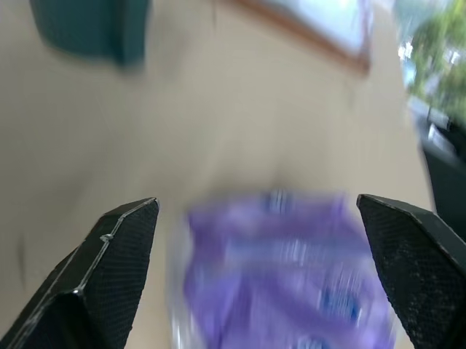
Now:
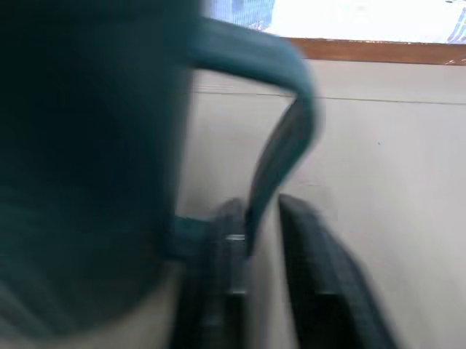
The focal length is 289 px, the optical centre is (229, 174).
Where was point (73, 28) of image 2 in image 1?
out of view
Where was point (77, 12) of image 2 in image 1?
out of view
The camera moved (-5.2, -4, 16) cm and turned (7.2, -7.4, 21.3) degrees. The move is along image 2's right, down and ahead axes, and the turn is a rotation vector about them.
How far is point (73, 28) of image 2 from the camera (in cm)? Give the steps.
In image 1: out of view, so can't triangulate
Estimated depth: about 6.0 cm
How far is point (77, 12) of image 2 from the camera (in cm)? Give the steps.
In image 1: out of view, so can't triangulate
Estimated depth: about 6.0 cm
